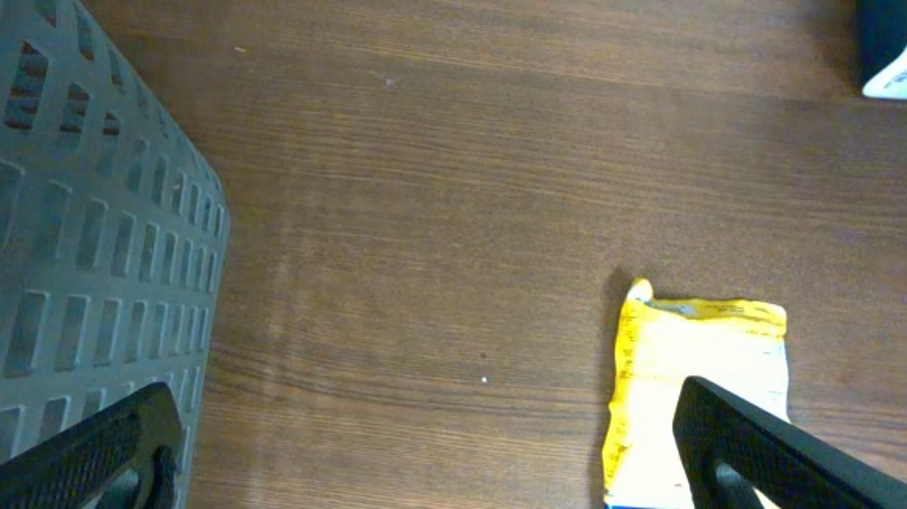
<question>In this image, is the yellow packet less than 22 centimetres from the tips of the fingers? Write 1 for yes and 0 for no.</question>
<answer>0</answer>
<question>What's the distance from the claw tips to the grey crate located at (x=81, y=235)? Give it in centimeters. Round it.</question>
<answer>17</answer>
